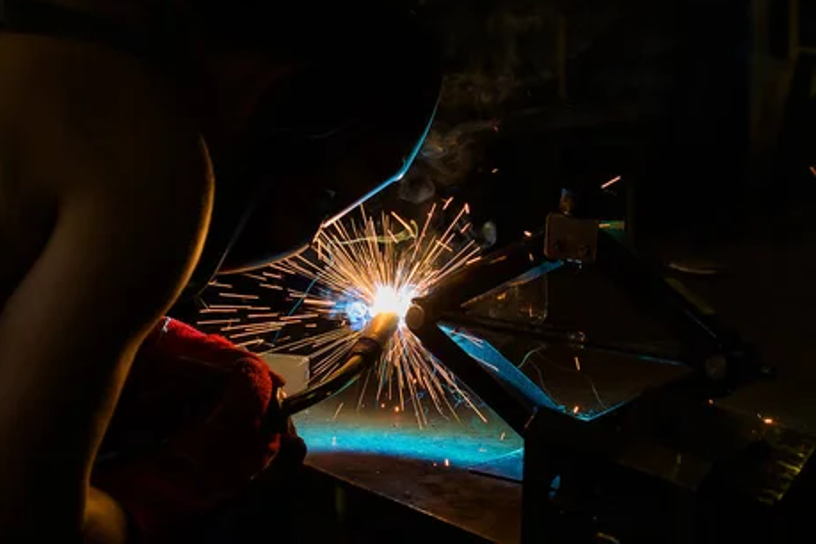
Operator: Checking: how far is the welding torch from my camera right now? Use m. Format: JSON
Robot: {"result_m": 1.82}
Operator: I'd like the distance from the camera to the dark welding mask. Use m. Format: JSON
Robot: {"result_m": 1.50}
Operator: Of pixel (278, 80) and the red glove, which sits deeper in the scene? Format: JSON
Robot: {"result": "red glove"}
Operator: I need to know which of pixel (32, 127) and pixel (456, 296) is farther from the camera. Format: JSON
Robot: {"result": "pixel (456, 296)"}
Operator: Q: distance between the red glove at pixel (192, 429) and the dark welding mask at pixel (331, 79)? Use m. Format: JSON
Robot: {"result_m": 0.39}
